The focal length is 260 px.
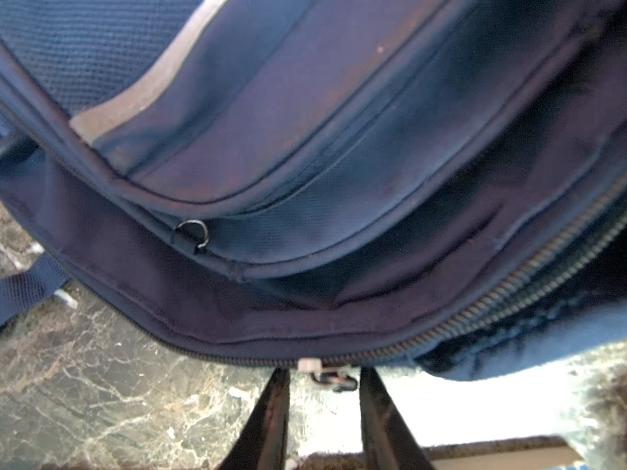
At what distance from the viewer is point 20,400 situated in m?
0.162

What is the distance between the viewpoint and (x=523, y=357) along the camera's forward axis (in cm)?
7.3

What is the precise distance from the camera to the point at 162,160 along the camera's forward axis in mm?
84

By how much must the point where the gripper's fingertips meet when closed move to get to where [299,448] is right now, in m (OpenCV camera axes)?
(-0.009, 0.049, 0.036)

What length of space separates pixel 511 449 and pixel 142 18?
211 millimetres

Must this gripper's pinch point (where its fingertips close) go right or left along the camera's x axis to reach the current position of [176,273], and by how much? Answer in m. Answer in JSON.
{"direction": "left", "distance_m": 0.056}

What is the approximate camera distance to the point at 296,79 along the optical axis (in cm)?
7.6

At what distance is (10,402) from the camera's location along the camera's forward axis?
163 mm

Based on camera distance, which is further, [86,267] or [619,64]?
[86,267]

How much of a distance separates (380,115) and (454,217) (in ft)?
0.129

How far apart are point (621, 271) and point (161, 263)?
0.149 meters

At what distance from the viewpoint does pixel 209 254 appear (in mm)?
97

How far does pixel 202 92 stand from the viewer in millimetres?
82

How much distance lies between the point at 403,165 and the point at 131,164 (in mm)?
86

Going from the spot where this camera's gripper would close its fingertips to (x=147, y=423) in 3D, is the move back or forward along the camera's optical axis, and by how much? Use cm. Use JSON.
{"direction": "forward", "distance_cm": 5.2}

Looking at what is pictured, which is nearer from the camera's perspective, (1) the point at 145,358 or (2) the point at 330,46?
(2) the point at 330,46

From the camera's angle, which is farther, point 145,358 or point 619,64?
point 145,358

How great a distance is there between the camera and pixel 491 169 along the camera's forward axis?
7.7 cm

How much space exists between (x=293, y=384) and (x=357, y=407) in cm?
3.2

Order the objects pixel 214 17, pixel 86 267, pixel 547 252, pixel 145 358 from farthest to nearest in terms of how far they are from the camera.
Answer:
1. pixel 145 358
2. pixel 86 267
3. pixel 214 17
4. pixel 547 252

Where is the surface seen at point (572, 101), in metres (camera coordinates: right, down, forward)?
(0.067, -0.032, 0.065)

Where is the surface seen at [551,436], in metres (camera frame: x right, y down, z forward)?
(0.103, 0.081, 0.112)

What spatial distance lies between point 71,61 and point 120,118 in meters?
0.026

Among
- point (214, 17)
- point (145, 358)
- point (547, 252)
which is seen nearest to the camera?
point (547, 252)

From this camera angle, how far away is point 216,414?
14.0cm

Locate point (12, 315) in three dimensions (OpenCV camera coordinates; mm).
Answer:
(-165, 41, 152)

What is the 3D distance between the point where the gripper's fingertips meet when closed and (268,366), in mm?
26
